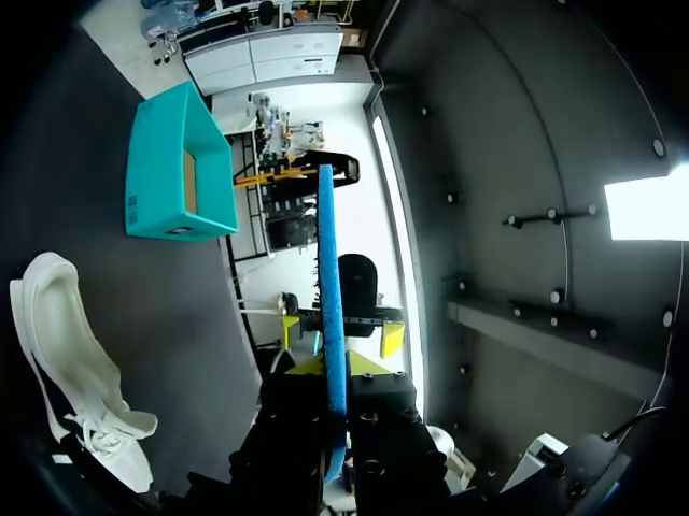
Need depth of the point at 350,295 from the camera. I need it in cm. Roughly 29 cm.
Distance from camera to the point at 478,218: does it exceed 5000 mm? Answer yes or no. no
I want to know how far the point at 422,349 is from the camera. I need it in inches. 125 in or so.
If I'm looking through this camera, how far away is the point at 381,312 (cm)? It's roughly 29 cm from the lens.
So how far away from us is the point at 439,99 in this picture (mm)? The point at 439,99 sits about 2427 mm away.
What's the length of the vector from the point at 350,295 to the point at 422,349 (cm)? About 340 cm, straight-line.
